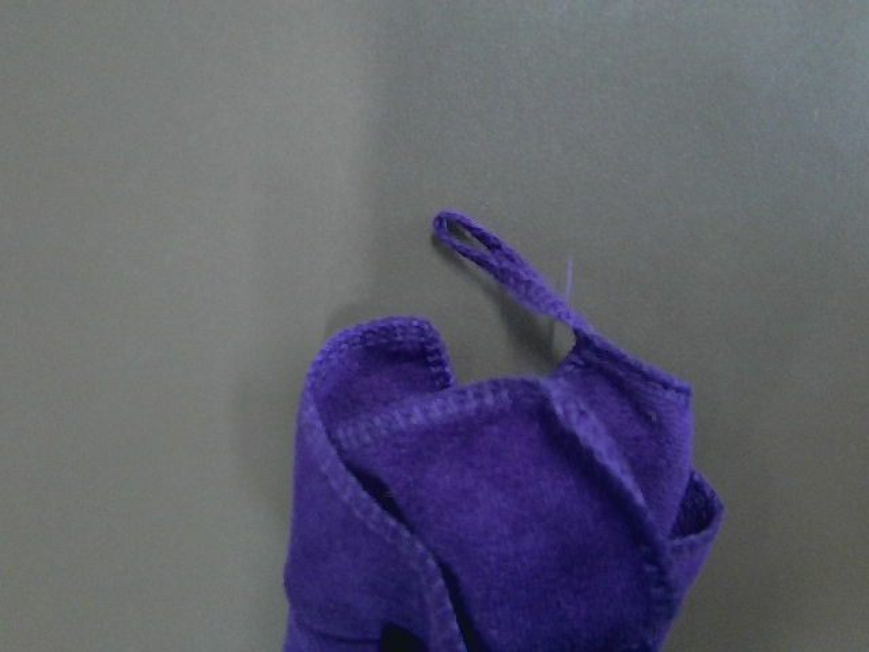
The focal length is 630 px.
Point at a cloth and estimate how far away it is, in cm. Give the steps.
Pixel: (498, 515)
Edge pixels: (298, 431), (691, 431)
Size in the image = 691 − 298 = 393 px
Actual size ≈ 8.8 cm
Depth = focal length × actual size / size in the image = 630 × 8.8 / 393 = 14.1 cm
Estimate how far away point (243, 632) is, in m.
0.178
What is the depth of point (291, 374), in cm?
17.0
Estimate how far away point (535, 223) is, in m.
0.160
